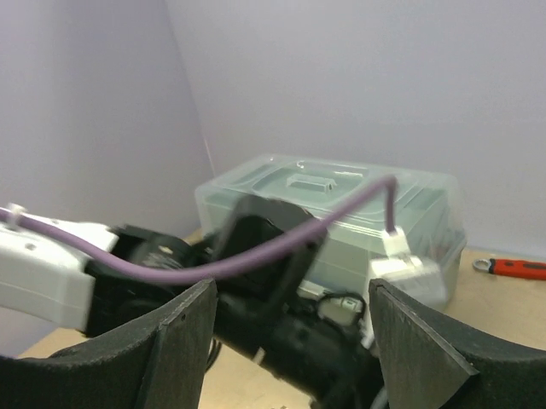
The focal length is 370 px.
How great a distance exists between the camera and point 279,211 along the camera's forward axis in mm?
249

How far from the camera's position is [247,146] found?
0.955m

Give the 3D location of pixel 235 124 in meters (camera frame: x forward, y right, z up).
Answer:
(0.944, -0.092, 0.201)

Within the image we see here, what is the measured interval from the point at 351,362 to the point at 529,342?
0.382 metres

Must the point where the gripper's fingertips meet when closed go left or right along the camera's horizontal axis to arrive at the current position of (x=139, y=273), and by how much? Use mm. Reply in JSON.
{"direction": "left", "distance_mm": 91}

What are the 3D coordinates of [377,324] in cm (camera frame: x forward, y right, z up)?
(13.0, 3.8, -4.3)

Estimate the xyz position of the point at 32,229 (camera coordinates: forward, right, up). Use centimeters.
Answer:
(24.8, -15.5, -1.6)

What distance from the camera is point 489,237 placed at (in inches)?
26.66

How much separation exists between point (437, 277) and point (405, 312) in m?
0.167

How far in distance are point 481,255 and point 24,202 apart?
85.5 cm

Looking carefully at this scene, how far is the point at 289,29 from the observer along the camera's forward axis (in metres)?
0.737

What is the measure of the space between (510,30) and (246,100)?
1.802 ft

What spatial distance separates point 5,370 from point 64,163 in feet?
2.680

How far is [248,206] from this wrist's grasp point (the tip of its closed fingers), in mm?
101

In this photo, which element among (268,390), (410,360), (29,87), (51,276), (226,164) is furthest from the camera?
(226,164)

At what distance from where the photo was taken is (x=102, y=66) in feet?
2.623

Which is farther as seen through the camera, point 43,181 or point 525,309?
point 43,181

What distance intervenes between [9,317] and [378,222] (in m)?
0.693

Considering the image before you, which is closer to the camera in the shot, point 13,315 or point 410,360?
point 410,360

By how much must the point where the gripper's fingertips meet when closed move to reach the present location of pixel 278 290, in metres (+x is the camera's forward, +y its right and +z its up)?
(0.104, -0.004, -0.031)

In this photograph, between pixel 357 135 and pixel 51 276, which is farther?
pixel 357 135

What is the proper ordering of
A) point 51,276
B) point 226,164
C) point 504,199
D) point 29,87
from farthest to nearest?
point 226,164 → point 29,87 → point 504,199 → point 51,276

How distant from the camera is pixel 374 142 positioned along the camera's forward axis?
737 mm

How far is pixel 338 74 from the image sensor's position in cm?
72.0

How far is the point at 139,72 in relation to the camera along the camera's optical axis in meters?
0.868

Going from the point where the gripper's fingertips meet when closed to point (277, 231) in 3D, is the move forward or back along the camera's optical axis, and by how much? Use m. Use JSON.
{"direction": "forward", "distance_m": 0.090}

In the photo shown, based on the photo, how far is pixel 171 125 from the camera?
0.953 m
